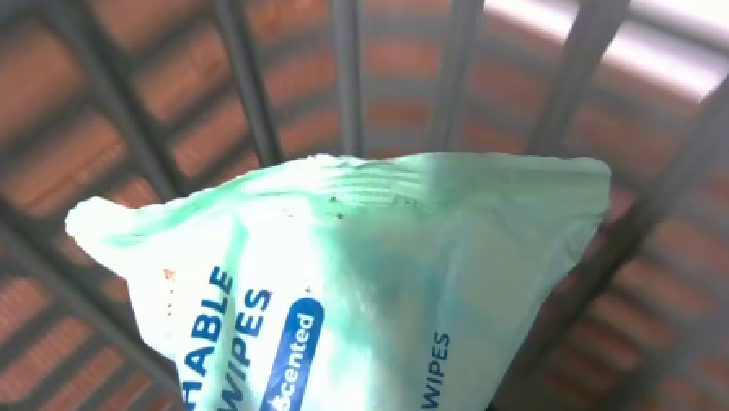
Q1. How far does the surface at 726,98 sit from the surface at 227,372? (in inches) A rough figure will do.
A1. Roughly 5 in

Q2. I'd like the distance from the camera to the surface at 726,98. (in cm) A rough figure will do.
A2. Roughly 13 cm

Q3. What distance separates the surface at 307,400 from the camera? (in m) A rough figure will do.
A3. Roughly 0.07 m

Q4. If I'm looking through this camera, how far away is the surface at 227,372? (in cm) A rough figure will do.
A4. Roughly 7 cm

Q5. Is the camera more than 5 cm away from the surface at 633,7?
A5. Yes

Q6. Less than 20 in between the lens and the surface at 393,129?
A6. Yes

